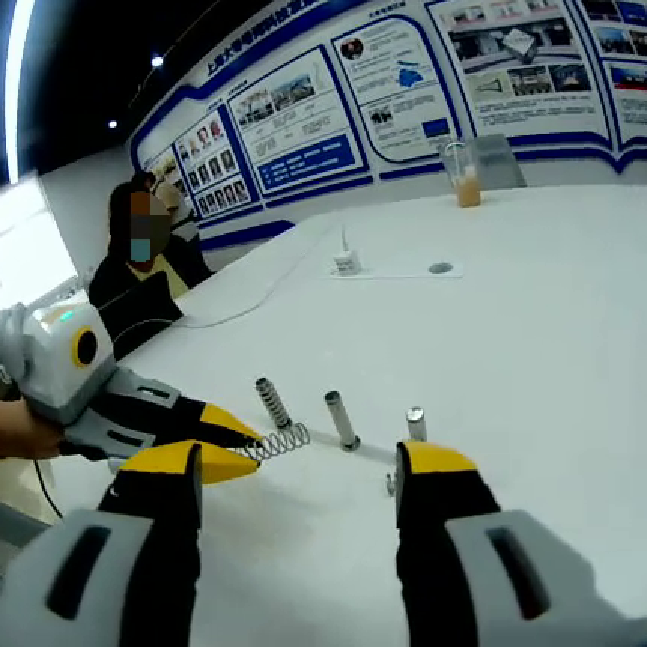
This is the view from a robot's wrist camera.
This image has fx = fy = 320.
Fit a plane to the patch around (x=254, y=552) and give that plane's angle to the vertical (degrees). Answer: 90
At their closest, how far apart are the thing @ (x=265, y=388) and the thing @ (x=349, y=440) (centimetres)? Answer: 6.0
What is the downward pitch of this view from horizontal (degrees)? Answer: 28
